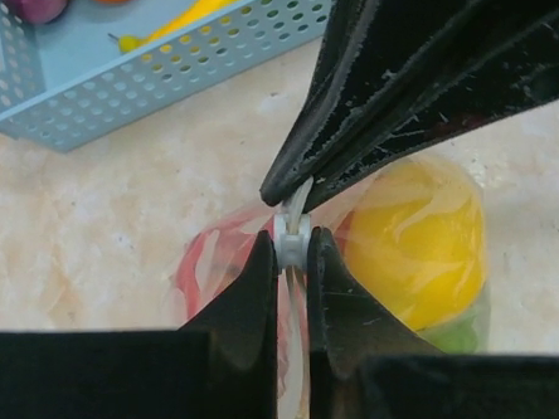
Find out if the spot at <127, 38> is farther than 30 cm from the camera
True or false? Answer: true
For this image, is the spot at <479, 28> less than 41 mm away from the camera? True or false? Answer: false
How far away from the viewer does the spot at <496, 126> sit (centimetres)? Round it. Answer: 36 cm
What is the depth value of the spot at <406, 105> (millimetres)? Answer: 107 mm
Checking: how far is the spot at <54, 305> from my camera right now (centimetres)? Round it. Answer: 42 cm
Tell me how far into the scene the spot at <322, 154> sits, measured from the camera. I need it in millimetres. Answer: 122 mm
